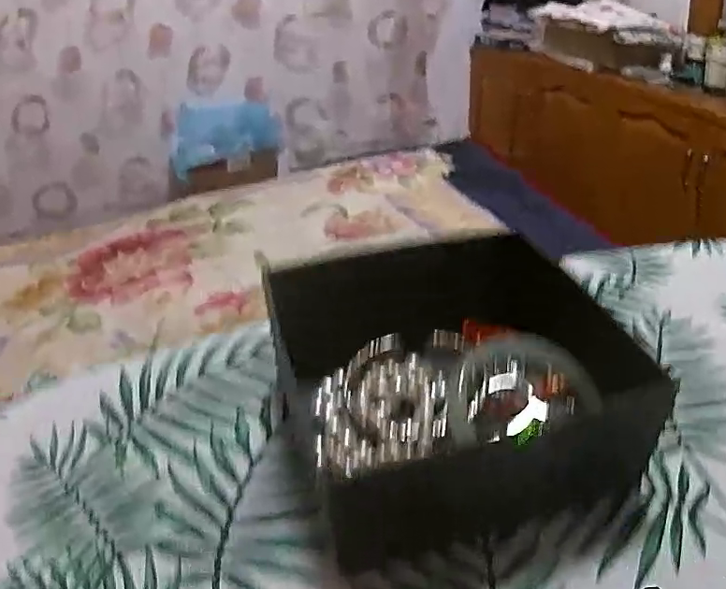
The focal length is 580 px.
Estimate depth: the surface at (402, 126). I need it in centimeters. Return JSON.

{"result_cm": 219.0}

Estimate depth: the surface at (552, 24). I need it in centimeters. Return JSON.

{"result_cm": 170.9}

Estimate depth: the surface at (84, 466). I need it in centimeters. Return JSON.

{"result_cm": 23.7}

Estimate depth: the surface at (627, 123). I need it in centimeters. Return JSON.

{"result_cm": 152.6}

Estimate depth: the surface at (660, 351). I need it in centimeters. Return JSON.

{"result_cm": 28.3}

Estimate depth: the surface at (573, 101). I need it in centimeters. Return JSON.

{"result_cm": 172.1}

